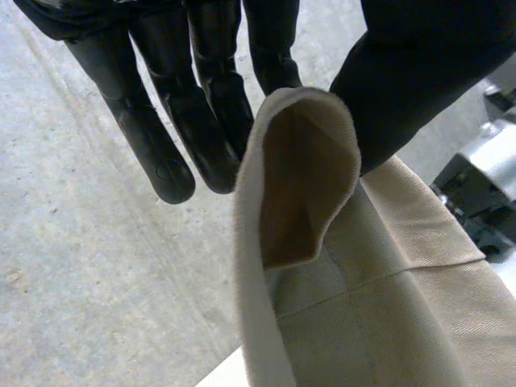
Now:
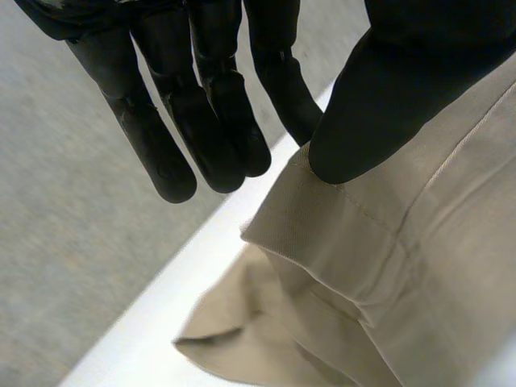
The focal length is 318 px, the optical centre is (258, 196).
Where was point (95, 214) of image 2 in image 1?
[96, 361]
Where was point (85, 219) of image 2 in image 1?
[84, 366]
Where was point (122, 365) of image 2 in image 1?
out of view
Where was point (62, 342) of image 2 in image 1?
out of view
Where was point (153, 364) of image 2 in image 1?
out of view
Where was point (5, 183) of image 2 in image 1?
[26, 319]
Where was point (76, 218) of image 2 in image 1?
[77, 364]
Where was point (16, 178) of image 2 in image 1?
[38, 316]
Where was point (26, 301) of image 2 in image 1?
out of view
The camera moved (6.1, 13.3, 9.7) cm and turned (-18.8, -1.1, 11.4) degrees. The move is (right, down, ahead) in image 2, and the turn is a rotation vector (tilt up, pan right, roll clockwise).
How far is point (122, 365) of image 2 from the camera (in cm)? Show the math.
Same point in image 1: out of view, so can't triangulate
Estimated depth ~ 48.6 cm
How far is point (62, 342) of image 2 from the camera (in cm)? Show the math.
Same point in image 1: out of view, so can't triangulate
Estimated depth ~ 61.6 cm
